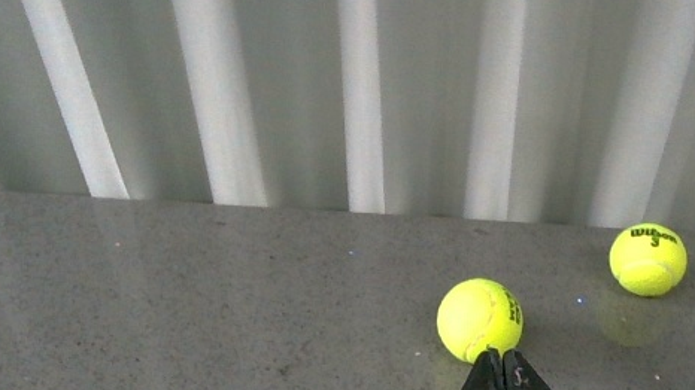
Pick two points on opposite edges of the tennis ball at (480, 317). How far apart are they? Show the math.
Real span ≈ 6.5 cm
Opposite edges: (438, 331), (519, 306)
Span in the image = √((519 − 438)² + (331 − 306)²) = 85 px
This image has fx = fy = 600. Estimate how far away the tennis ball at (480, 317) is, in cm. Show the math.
Depth = focal length × real span / span in the image = 600 × 6.5 / 85 = 45.9 cm
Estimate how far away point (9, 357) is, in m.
0.454
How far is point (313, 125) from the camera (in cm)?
64.8
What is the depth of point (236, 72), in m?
0.582
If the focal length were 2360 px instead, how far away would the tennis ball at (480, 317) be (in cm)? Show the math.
Depth = focal length × real span / span in the image = 2360 × 6.5 / 85 = 180.5 cm
